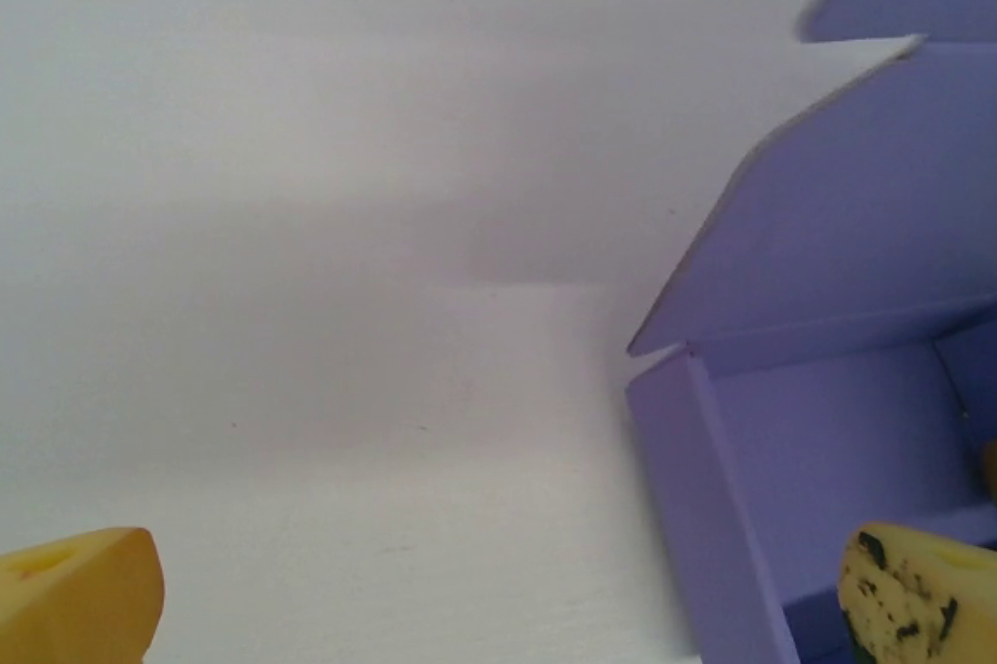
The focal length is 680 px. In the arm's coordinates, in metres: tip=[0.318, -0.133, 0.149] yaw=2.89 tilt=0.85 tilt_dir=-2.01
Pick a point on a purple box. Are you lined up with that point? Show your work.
Purple box: at (851, 344)
Going straight down, the gripper lands at: (416, 567)
Error right in the image ≈ 0.160 m
Error up in the image ≈ 0.080 m
Image right, in the arm's axes = (cos(yaw), sin(yaw)) = (cos(2.89), sin(2.89)) = (-0.969, 0.249)
Image up, in the arm's axes = (-sin(yaw), cos(yaw)) = (-0.249, -0.969)
Move = error right × image right + error up × image up = 0.160 × (-0.969, 0.249) + 0.080 × (-0.249, -0.969) = (-0.175, -0.038) m
Target = tip + move = (0.318, -0.133) + (-0.175, -0.038) = (0.143, -0.171) m
Distance to move = √((-0.175)² + (-0.038)²) = 0.179 m
Lined up (within 0.02 m)? 0.179 ≥ 0.02, so no
